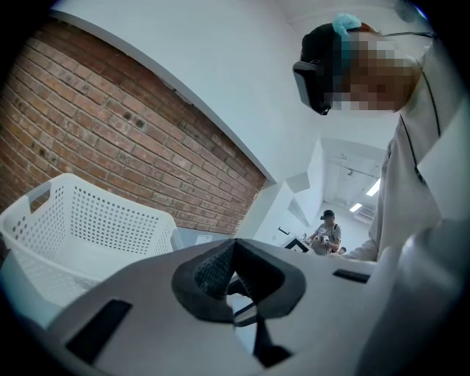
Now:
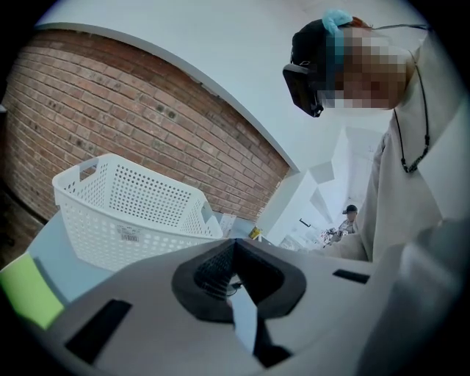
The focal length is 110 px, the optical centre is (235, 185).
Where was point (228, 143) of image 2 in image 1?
[202, 156]
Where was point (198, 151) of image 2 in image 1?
[169, 165]
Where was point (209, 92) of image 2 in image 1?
[183, 100]
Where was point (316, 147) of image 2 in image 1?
[292, 158]
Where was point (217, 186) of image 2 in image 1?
[190, 202]
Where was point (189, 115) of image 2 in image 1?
[159, 125]
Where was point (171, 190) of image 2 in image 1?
[135, 215]
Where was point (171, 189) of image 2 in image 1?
[135, 214]
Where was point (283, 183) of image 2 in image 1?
[261, 195]
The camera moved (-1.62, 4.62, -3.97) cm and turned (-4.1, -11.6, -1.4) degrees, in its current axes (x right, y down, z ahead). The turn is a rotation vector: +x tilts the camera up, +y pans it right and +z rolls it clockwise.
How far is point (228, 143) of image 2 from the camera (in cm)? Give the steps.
In image 1: (202, 156)
Lens distortion: small
With the camera's turn undone = (202, 156) rotated by (4.1, 11.6, 1.4) degrees = (226, 148)
Parallax in y = 148 − 143 = 5 px, too small to triangulate
Depth ≈ 67.2 cm
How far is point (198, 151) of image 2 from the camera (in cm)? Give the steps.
In image 1: (169, 165)
Lens distortion: too large to triangulate
Depth ≈ 60.7 cm
